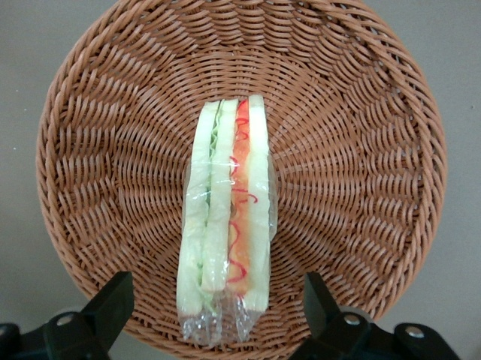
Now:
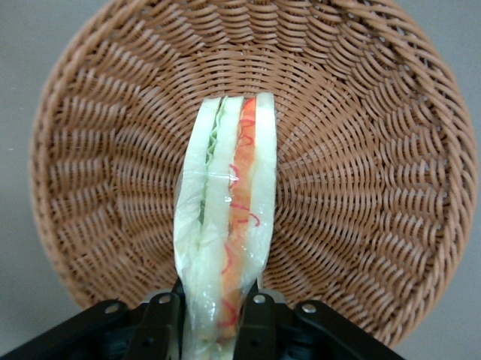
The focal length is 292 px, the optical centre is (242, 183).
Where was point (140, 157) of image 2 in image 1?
[140, 153]
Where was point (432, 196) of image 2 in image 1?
[408, 179]
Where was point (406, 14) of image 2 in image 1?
[377, 16]
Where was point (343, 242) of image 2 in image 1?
[331, 227]
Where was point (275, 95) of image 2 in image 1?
[264, 92]
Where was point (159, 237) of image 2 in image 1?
[159, 228]
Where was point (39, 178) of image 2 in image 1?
[46, 172]
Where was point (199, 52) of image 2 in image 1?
[193, 54]
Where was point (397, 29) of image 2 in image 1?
[370, 29]
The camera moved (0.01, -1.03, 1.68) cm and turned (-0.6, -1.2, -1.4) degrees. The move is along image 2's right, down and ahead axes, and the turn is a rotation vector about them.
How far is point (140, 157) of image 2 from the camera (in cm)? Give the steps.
In image 1: (140, 153)
Lens distortion: small
Corrected for the turn = (140, 153) rotated by (0.6, 1.2, 1.4) degrees = (147, 148)
Parallax in y = 148 - 157 = -9 px, too small to triangulate
Depth by eye ≈ 23.5 cm
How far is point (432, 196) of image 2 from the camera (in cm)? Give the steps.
In image 1: (408, 179)
Lens distortion: small
Corrected for the turn = (408, 179) rotated by (0.6, 1.2, 1.4) degrees = (416, 180)
Parallax in x = 416 - 432 = -16 px
Pixels from centre = 416 - 242 = 174 px
Depth = (focal length · move right - pixels from centre · move ahead) / parallax = (292 · 0.01 - 174 · 1.68) / (-16) = (2.92 - 292.32) / (-16) = -289.4 / (-16) = 18.1 cm
